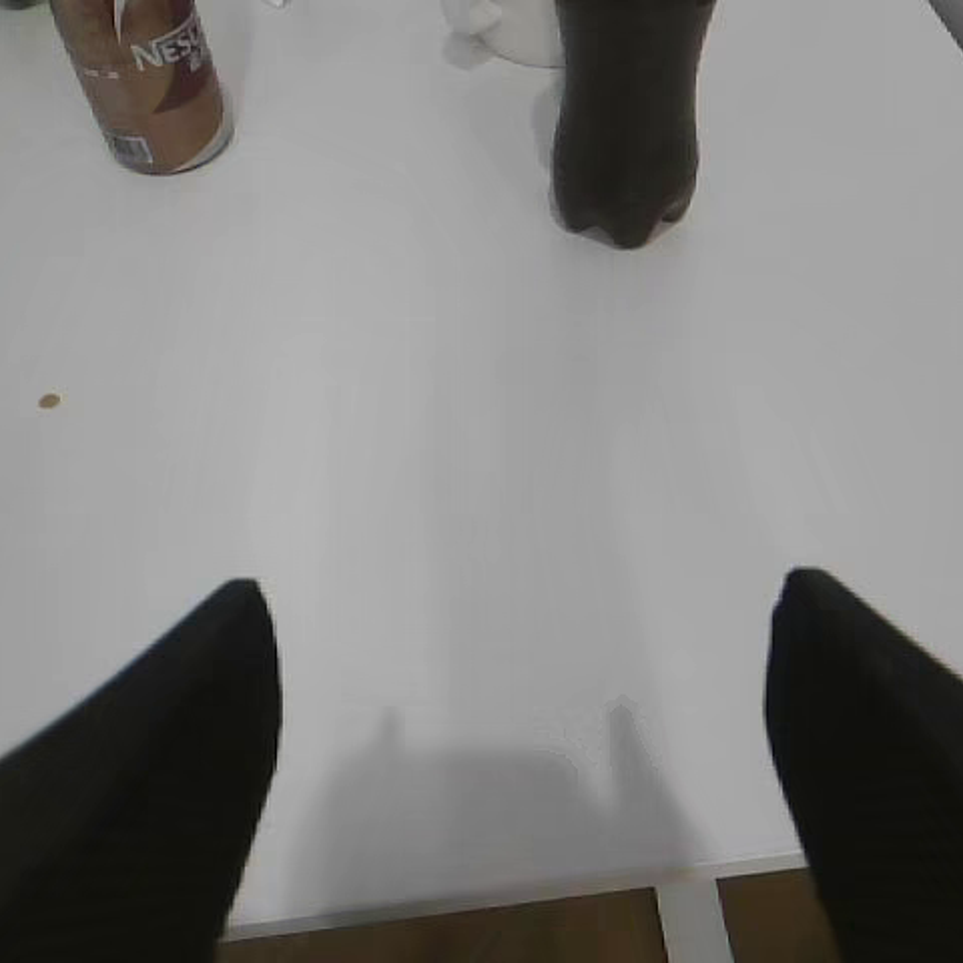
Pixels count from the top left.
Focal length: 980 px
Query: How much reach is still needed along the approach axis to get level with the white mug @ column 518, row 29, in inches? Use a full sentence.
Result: In the gripper's forward direction, the gap from the tips to the white mug @ column 518, row 29 measures 16.7 in.
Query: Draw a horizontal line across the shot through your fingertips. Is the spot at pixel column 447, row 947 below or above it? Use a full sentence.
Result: In the shot, the spot at pixel column 447, row 947 is below the fingertips.
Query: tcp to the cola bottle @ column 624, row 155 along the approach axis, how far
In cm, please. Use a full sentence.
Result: Ignoring sideways offset, the cola bottle @ column 624, row 155 is ahead of the fingertips along the gripper's axis by 28.8 cm.
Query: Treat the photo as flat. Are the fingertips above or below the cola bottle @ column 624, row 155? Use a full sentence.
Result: The fingertips appear below the cola bottle @ column 624, row 155 in the photo.
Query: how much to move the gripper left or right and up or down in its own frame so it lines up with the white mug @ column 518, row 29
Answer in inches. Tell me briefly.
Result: Go 0.1 in to the right and 2.3 in up.
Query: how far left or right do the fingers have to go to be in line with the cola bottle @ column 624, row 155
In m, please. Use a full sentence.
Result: The lateral move that lines the hand up with the cola bottle @ column 624, row 155 is 0.042 m to the right.
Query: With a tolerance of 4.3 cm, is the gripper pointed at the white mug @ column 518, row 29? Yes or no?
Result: No.
